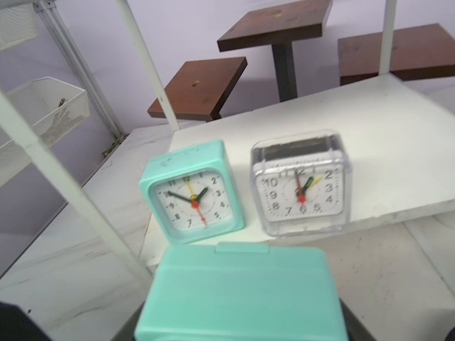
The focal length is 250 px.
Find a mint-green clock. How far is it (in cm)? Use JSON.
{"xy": [188, 187], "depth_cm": 16.8}
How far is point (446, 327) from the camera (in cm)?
24.9
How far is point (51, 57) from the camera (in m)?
0.646
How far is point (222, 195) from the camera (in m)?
0.173
